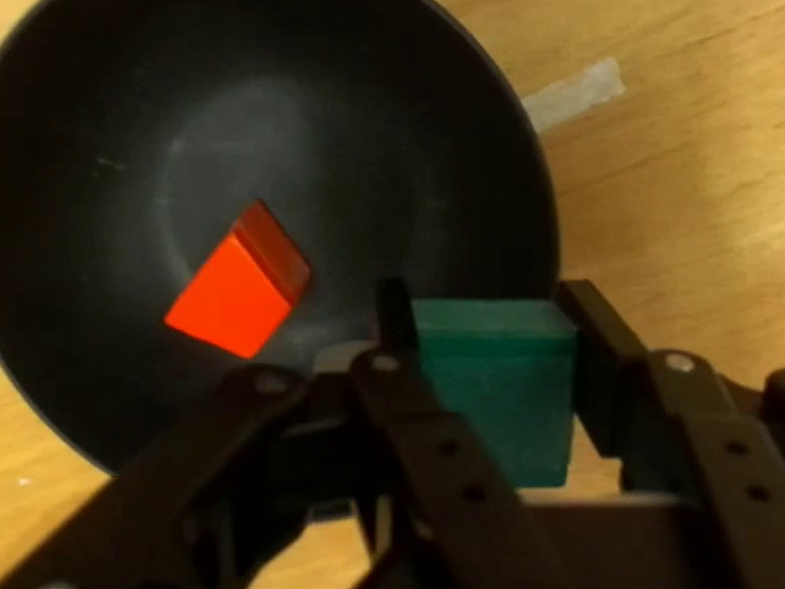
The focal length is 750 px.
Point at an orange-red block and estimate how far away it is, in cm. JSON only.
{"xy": [233, 298], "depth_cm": 25.2}
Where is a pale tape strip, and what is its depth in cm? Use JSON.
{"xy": [578, 95], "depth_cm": 24.7}
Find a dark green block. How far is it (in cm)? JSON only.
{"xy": [500, 401], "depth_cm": 15.1}
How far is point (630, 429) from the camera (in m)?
0.13
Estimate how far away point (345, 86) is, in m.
0.25
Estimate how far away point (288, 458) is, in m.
0.12
